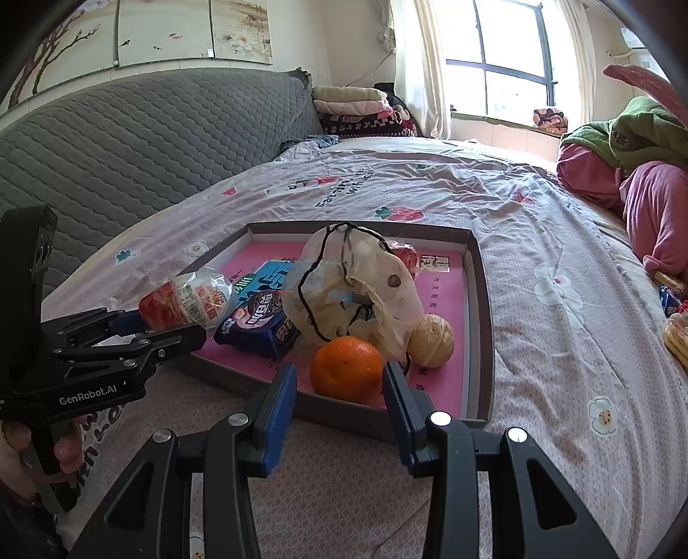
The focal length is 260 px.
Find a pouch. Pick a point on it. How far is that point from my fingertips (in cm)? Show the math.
Where the fingertips would meet: pixel (343, 373), depth ~ 12.9 cm
Pouch: pixel (357, 284), depth ~ 16.1 cm
Forward = object depth - fingertip depth = 16.1 - 12.9 = 3.2 cm
Right of the fingertips ~ 0.9 cm
Down from the fingertips ~ -4.7 cm
Distance = sqrt(forward**2 + right**2 + down**2) = sqrt(3.2**2 + 0.9**2 + (-4.7)**2) = 5.8 cm
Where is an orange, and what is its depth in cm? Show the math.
Position in the image: (346, 370)
Opposite edges: (341, 400), (353, 336)
Size in pixels = sqrt((353 - 341)**2 + (400 - 336)**2) = 65 px
Physical size ~ 3.3 cm
Distance = focal length * physical size / size in pixels = 260 * 3.3 / 65 = 13.2 cm
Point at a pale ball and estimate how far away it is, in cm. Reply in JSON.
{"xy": [432, 340], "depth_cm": 14.6}
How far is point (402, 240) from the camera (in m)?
0.294
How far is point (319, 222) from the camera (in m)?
0.324
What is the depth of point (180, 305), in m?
0.160
